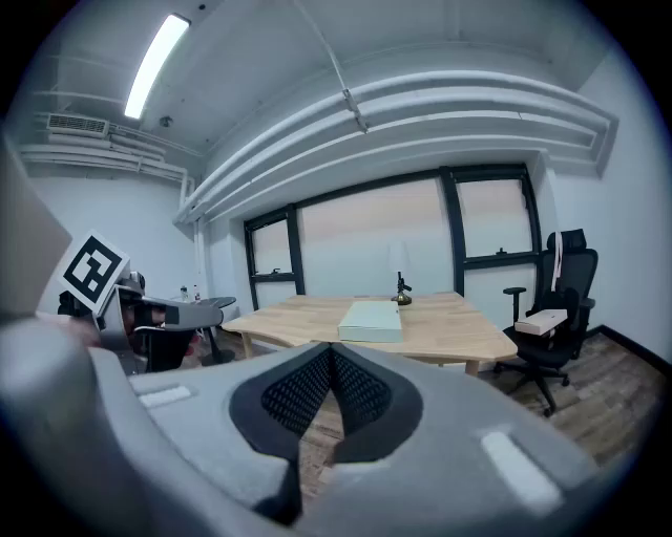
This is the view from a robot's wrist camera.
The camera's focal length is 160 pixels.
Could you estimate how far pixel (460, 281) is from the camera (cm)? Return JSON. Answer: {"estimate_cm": 115.7}
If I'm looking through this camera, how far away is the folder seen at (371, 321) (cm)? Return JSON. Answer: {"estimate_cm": 59.4}
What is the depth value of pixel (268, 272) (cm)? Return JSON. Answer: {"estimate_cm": 214.5}
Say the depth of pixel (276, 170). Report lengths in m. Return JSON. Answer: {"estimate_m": 1.317}
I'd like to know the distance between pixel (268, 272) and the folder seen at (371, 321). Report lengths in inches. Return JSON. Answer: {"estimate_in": 74.7}
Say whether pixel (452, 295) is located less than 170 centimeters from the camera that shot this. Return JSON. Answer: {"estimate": true}
